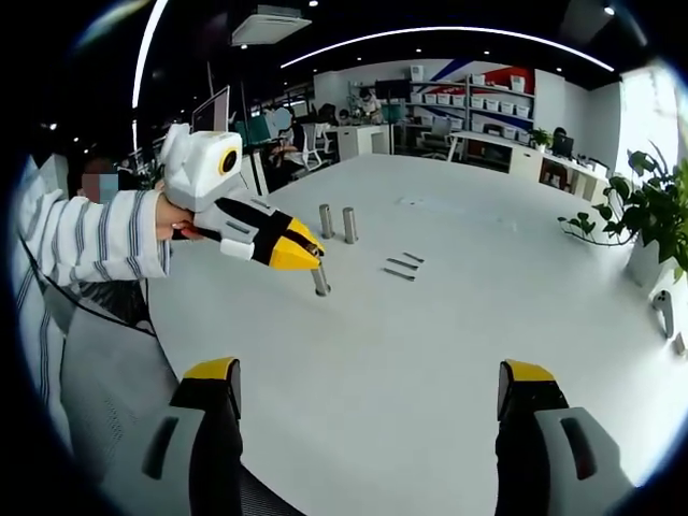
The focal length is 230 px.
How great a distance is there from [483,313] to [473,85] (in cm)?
538.1

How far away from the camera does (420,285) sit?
0.319 meters

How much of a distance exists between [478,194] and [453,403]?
0.615 meters

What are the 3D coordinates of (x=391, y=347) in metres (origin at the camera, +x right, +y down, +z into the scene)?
(0.038, 0.095, 0.243)

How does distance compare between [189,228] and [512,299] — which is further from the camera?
[512,299]

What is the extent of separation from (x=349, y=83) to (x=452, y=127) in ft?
9.306

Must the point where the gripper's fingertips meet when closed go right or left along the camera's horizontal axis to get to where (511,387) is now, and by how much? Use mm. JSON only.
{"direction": "right", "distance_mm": 42}

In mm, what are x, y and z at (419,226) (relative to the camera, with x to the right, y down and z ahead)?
(128, -77, 458)

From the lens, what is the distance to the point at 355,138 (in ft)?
10.510

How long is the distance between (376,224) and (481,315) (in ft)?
0.947

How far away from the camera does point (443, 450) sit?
141 mm

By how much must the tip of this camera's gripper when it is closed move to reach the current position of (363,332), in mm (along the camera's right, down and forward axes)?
(3, 21, 139)

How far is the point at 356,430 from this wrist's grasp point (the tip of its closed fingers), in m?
0.103

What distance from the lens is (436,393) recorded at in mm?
191

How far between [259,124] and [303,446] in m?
2.049

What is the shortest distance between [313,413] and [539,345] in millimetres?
276

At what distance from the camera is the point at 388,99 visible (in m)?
3.236

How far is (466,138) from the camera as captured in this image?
2.413m

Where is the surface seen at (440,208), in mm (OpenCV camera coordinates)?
(201, -136, 524)

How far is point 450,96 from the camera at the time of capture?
377.8cm

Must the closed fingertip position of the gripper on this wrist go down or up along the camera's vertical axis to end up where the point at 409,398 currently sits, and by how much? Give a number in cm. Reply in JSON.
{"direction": "down", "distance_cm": 7.1}

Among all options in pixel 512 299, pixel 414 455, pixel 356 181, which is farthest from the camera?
pixel 356 181

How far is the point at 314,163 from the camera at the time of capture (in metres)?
2.564

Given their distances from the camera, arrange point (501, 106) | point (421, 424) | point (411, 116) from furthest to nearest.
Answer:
1. point (411, 116)
2. point (501, 106)
3. point (421, 424)

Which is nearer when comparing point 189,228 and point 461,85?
point 189,228

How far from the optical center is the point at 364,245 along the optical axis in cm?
41.5

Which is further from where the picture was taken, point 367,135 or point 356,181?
point 367,135
